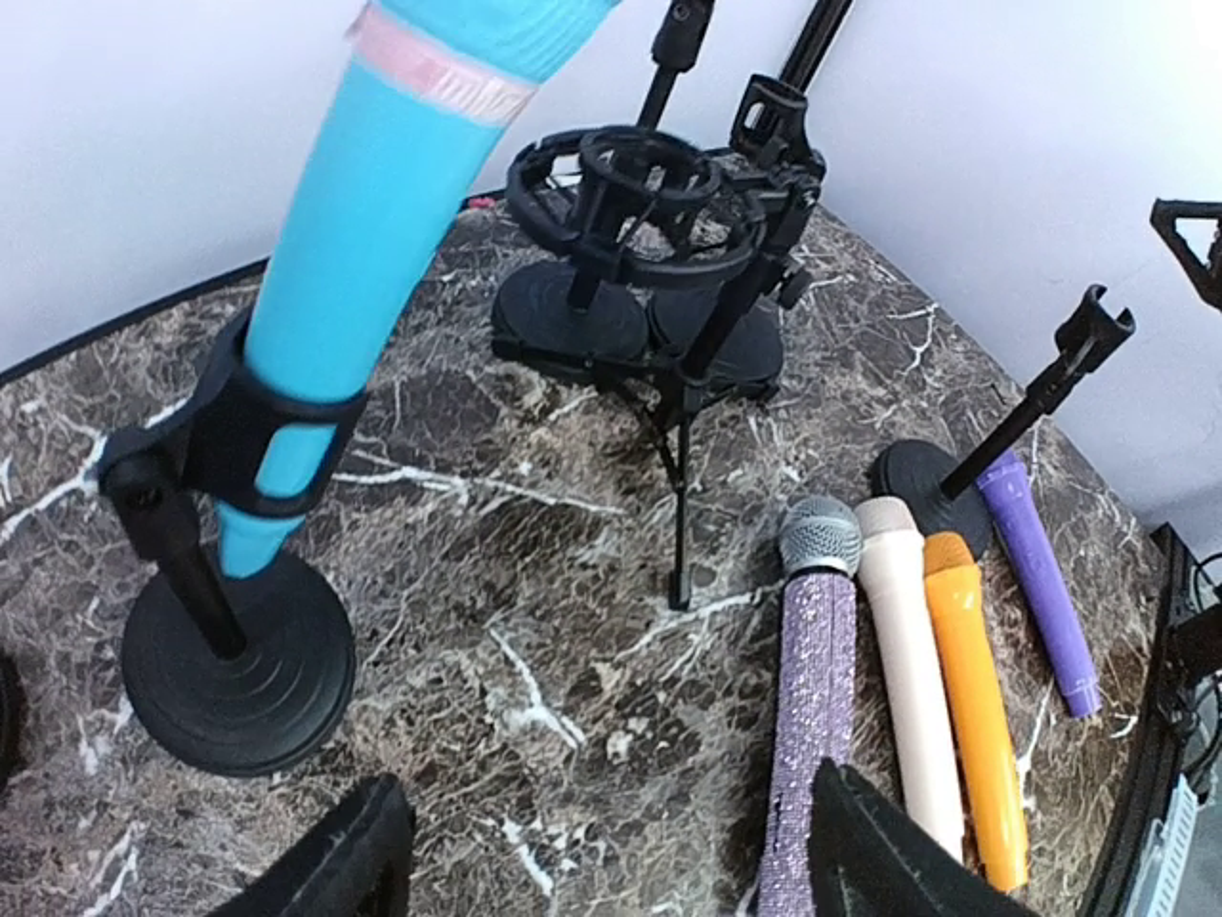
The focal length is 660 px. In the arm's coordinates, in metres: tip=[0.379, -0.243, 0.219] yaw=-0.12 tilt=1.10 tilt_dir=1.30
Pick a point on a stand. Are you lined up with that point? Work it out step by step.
Stand: pixel (239, 667)
Where the gripper would land if lowered straight down: (474, 861)
Gap right in the image ≈ -0.111 m
Gap up in the image ≈ 0.066 m
Image right, in the arm's axes = (cos(yaw), sin(yaw)) = (cos(-0.12), sin(-0.12)) = (0.993, -0.120)
Image up, in the arm's axes = (-sin(yaw), cos(yaw)) = (0.120, 0.993)
Move = gap right × image right + gap up × image up = -0.111 × (0.993, -0.120) + 0.066 × (0.120, 0.993) = (-0.102, 0.079) m
New position = tip + move = (0.379, -0.243) + (-0.102, 0.079) = (0.277, -0.164) m
Length of the move = √((-0.102)² + 0.079²) = 0.129 m
Lined up (within 0.02 m)? 0.129 ≥ 0.02, so no
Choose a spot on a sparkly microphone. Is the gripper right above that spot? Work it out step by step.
Sparkly microphone: pixel (821, 535)
Where the gripper would land if lowered straight down: (474, 861)
Gap right in the image ≈ 0.172 m
Gap up in the image ≈ 0.168 m
Image right, in the arm's axes = (cos(yaw), sin(yaw)) = (cos(-0.12), sin(-0.12)) = (0.993, -0.120)
Image up, in the arm's axes = (-sin(yaw), cos(yaw)) = (0.120, 0.993)
Move = gap right × image right + gap up × image up = 0.172 × (0.993, -0.120) + 0.168 × (0.120, 0.993) = (0.191, 0.146) m
New position = tip + move = (0.379, -0.243) + (0.191, 0.146) = (0.570, -0.097) m
Length of the move = √(0.191² + 0.146²) = 0.240 m
Lined up (within 0.02 m)? 0.240 ≥ 0.02, so no
